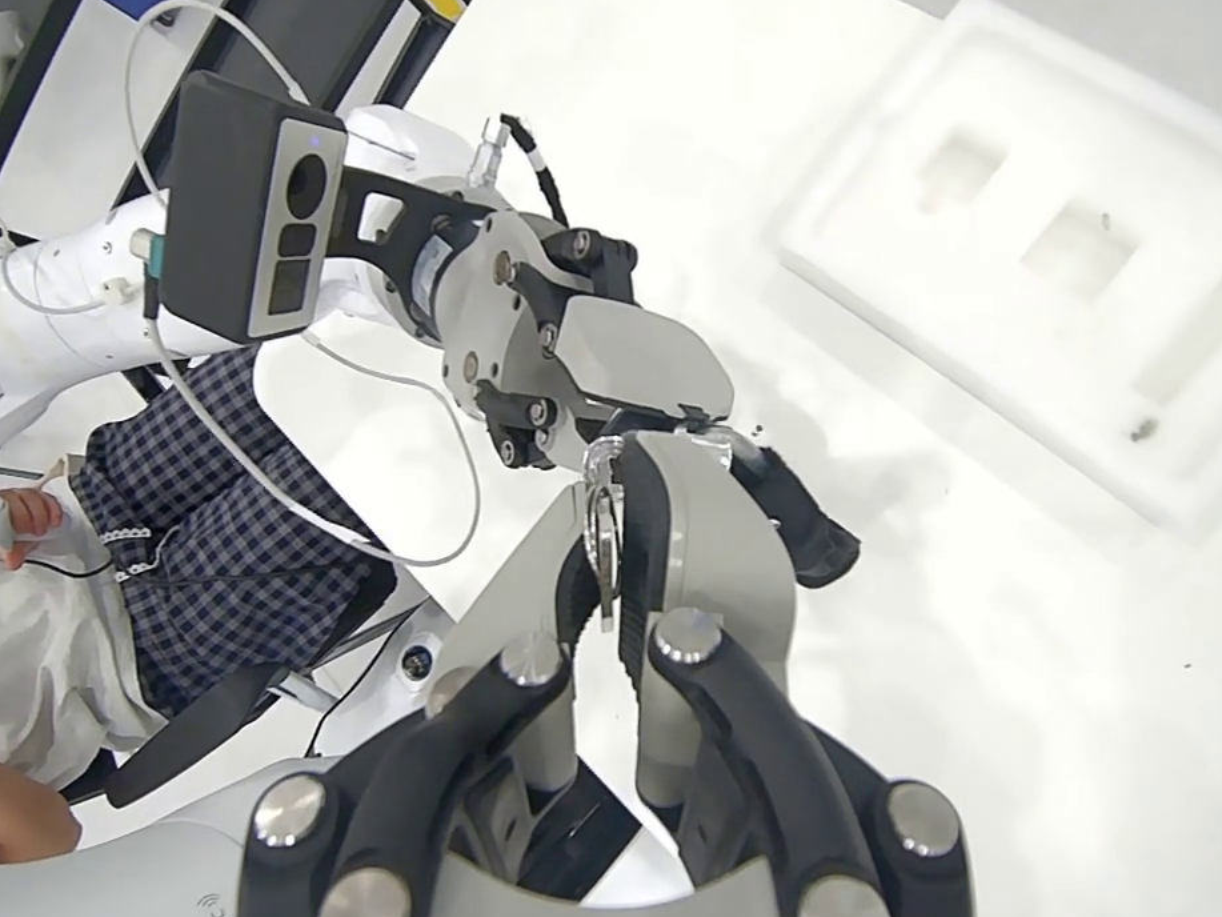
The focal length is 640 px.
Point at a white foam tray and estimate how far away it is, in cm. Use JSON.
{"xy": [1113, 265], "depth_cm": 37.9}
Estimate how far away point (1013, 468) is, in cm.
41.9
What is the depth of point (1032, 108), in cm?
39.4
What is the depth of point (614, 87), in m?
0.53
